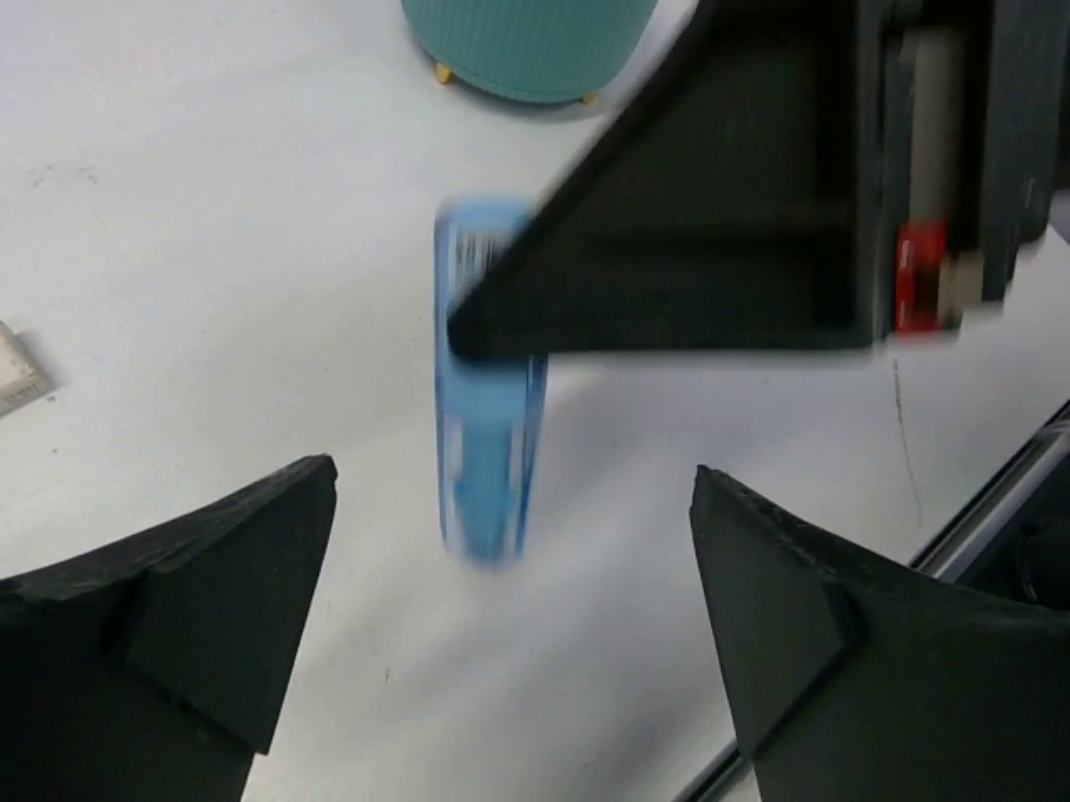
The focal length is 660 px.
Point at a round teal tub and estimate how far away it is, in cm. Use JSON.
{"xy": [532, 50], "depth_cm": 33.9}
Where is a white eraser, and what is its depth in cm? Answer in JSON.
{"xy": [24, 383], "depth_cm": 25.6}
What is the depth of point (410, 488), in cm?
28.9
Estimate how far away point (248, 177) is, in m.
0.328
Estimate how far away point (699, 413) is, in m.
0.340
